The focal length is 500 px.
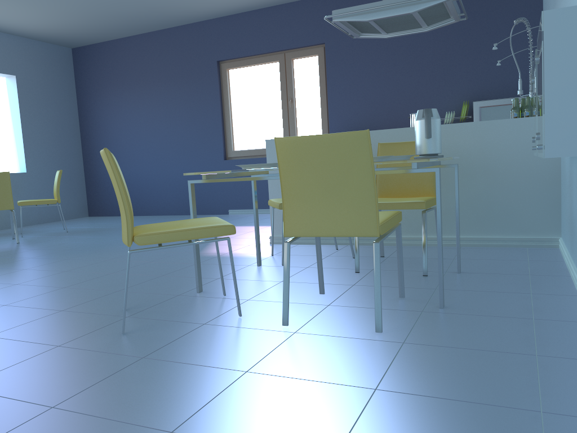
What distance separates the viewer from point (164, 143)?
22.6 feet

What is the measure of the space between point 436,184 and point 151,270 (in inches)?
75.1

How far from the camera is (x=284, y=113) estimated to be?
6.13 metres

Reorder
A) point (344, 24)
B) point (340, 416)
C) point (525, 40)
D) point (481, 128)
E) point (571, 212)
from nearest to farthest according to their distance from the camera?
point (340, 416), point (571, 212), point (481, 128), point (344, 24), point (525, 40)

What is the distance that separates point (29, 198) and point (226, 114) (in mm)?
2891

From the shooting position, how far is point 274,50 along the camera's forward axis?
6037 mm

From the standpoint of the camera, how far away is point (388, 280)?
2480 mm

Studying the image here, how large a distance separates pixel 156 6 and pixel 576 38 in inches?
205

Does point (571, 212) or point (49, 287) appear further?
point (49, 287)

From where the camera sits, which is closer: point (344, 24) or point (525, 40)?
point (344, 24)

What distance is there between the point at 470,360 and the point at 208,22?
19.4ft

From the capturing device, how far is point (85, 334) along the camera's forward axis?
191 cm

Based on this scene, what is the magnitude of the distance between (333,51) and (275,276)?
12.4 feet

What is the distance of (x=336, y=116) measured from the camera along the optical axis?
5.81 m

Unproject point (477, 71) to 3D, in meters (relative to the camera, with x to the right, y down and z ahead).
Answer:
(1.94, -1.49, 5.13)

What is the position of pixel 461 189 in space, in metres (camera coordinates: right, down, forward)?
(1.12, -0.17, 3.24)

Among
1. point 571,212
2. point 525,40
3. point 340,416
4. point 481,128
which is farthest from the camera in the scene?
point 525,40

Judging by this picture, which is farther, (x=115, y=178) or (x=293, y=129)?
(x=293, y=129)

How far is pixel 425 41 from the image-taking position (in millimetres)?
5307

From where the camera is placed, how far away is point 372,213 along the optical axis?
1.73 meters

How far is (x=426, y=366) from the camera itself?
1.43m

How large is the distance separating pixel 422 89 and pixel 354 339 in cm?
427

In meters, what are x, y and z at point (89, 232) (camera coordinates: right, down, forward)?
(-2.19, 0.17, 5.50)
